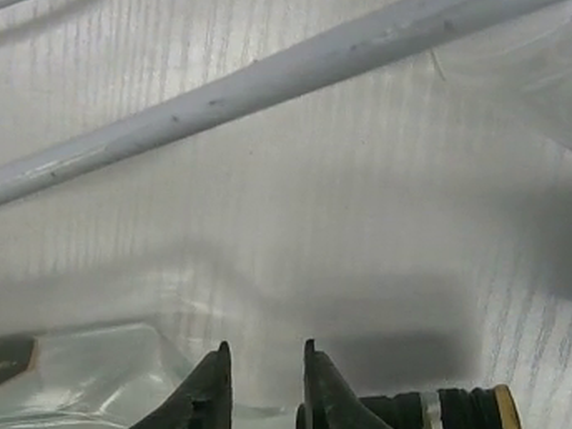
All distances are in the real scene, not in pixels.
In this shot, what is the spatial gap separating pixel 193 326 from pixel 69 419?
4.2cm

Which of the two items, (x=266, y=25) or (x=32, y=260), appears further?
(x=32, y=260)

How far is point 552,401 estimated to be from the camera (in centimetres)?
17.6

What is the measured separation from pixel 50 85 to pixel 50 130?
0.46 inches

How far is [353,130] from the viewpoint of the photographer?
0.17 metres

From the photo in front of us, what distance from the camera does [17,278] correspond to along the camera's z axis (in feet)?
0.62

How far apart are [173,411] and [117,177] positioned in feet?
0.29

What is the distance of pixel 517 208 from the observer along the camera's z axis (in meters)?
0.17

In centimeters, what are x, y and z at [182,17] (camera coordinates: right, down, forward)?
(-2.6, -4.9, 16.7)

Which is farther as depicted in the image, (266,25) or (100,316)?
(100,316)

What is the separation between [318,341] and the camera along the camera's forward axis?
7.14 inches

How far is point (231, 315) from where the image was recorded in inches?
7.20

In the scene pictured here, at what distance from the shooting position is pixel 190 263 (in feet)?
0.59

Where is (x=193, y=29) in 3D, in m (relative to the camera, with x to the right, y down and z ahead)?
(-0.023, -0.046, 0.168)

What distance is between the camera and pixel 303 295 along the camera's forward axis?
17.9cm

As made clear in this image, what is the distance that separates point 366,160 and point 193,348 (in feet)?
0.24

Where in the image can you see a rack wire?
(340,42)
